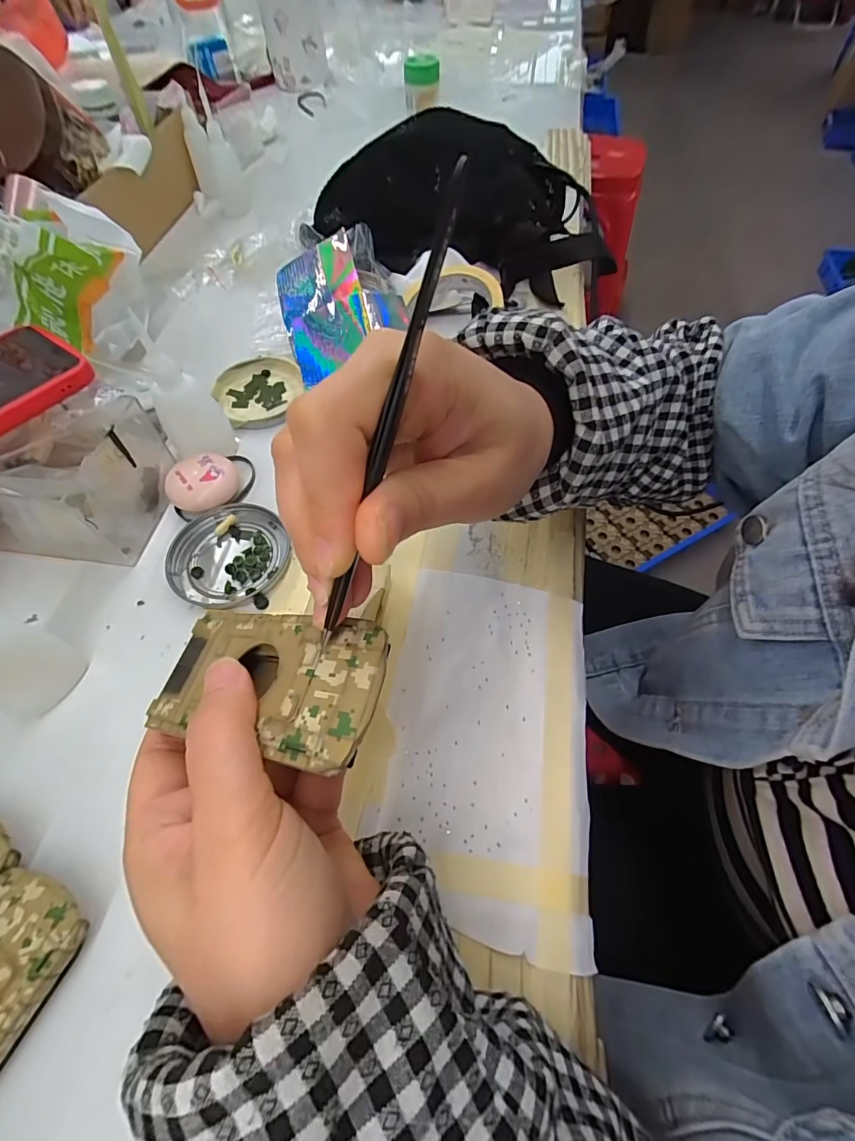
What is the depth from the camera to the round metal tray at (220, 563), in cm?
30.8
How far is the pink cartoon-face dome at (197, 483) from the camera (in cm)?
32.8
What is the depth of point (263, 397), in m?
0.387
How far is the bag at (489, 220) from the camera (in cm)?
46.9
